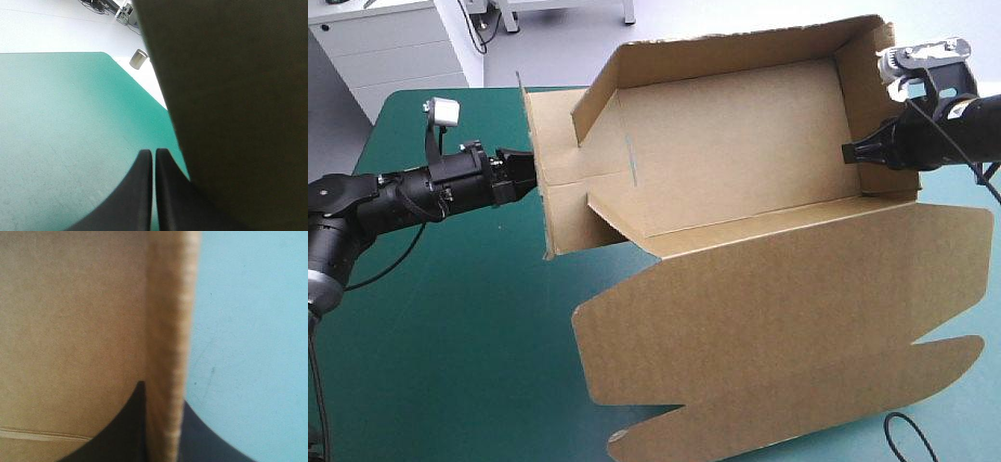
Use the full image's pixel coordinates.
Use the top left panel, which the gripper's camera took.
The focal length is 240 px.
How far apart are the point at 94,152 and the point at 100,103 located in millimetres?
172

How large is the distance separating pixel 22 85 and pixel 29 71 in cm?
6.2

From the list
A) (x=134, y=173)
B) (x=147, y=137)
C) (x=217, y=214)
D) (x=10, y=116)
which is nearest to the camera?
(x=217, y=214)

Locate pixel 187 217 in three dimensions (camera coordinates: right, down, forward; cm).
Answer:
(0.9, 3.0, 6.3)

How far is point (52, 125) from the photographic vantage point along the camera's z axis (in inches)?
18.41

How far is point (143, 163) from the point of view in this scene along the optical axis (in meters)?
0.10

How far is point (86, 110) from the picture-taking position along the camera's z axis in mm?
558

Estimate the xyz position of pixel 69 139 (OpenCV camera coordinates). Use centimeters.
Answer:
(-16.0, 6.9, 46.1)

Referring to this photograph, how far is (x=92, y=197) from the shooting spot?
0.40 m

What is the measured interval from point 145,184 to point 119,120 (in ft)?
1.70

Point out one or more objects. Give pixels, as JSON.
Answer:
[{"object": "box wall", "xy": [240, 120]}]

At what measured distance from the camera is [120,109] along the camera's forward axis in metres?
0.63

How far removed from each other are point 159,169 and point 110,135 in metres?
0.45

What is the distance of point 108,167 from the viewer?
45.8 cm

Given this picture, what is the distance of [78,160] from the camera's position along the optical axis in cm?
43.5

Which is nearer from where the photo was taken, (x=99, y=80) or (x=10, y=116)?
(x=10, y=116)

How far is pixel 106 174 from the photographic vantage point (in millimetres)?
443

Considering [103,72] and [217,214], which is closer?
[217,214]
